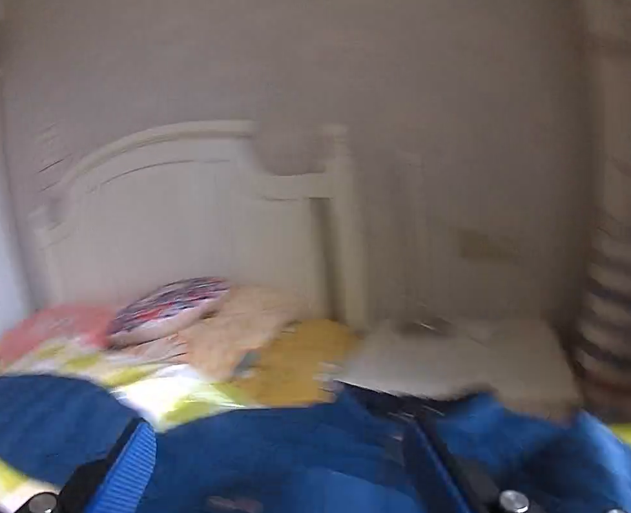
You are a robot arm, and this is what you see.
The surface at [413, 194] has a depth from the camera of 102.0 cm.
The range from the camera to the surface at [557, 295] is 93.2 cm.
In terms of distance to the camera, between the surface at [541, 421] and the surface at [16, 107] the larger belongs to the surface at [16, 107].
